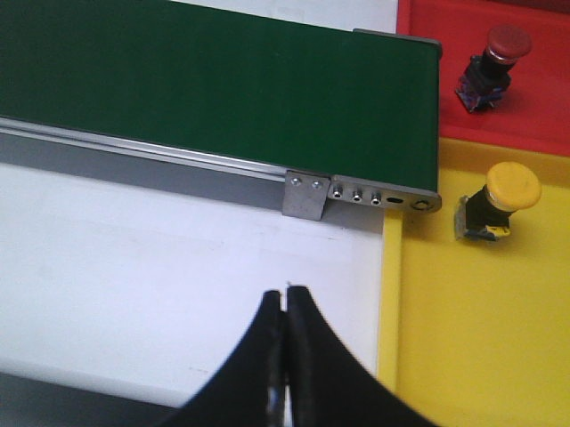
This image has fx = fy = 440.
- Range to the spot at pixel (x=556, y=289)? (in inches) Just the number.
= 14.0
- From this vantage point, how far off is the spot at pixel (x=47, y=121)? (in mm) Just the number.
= 323
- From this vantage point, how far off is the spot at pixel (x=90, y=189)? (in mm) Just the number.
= 378
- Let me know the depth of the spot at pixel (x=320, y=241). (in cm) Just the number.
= 36.8
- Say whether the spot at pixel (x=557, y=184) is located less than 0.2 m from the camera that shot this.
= No
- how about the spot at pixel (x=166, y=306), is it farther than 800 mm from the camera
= No
